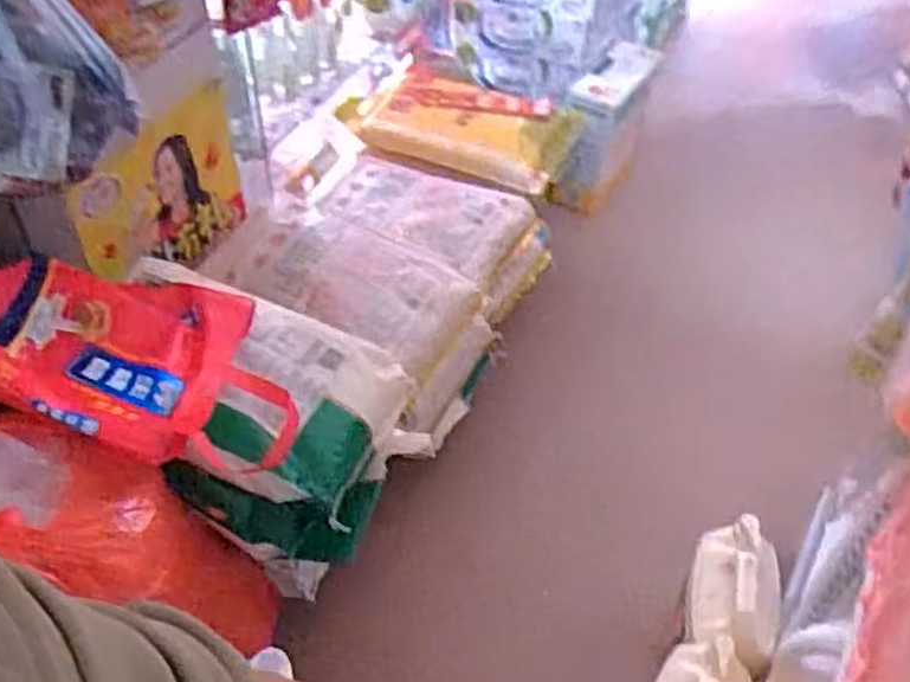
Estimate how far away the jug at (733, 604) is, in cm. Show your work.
Opposite edges: (755, 516), (743, 665)
Real size ≈ 21.7 cm
Apparent size = √((755 − 743)² + (665 − 516)²) = 149 px
Focal length ≈ 900 px
Depth = focal length × real size / apparent size = 900 × 21.7 / 149 = 131.1 cm
